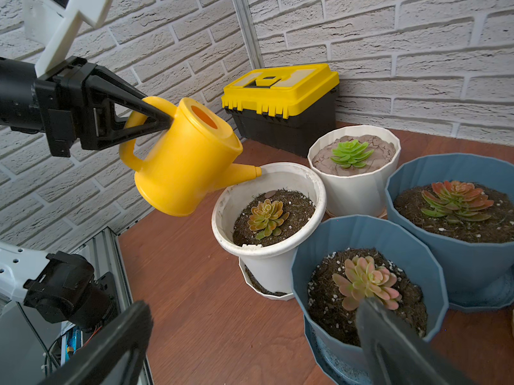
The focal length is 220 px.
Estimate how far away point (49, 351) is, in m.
0.419
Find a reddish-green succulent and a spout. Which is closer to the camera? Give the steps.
Reddish-green succulent: at (460, 201), depth: about 24.6 cm
Spout: at (239, 173), depth: about 33.7 cm
Compare the depths: 24.6 < 33.7
Closer: reddish-green succulent
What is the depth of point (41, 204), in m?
0.583
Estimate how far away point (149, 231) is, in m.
0.616
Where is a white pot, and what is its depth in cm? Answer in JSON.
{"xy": [267, 261], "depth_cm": 27.6}
